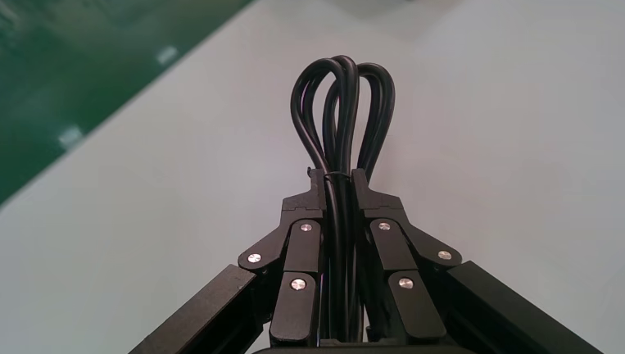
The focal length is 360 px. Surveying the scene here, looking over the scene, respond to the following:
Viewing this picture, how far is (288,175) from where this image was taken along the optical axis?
26.7 cm

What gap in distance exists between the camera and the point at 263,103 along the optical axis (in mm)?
316

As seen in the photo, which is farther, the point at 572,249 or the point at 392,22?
the point at 392,22

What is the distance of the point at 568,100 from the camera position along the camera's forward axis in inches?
8.74

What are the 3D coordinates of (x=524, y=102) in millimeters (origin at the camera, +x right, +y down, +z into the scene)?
(139, -49, 231)

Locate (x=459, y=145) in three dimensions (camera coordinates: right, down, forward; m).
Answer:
(0.096, -0.021, 0.233)

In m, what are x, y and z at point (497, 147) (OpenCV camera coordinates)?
(0.117, -0.018, 0.223)

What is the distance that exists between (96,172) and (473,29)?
36.4 cm

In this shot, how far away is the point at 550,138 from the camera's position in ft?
0.702

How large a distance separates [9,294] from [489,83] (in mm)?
425

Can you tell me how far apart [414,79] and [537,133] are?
96 mm

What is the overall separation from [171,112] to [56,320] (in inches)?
7.97

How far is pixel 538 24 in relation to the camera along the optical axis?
0.258 m

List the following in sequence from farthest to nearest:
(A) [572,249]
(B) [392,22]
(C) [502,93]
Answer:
(B) [392,22]
(C) [502,93]
(A) [572,249]

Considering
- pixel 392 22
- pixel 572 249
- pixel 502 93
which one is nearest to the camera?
pixel 572 249

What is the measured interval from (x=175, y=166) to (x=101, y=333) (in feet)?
0.456

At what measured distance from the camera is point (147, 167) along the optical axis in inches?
12.91

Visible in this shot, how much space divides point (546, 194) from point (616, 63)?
0.342ft

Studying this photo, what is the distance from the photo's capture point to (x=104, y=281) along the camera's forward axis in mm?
278

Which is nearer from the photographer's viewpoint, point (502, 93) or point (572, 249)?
point (572, 249)

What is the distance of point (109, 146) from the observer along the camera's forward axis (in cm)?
36.4

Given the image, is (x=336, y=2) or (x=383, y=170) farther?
(x=336, y=2)

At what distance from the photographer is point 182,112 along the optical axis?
0.350 metres
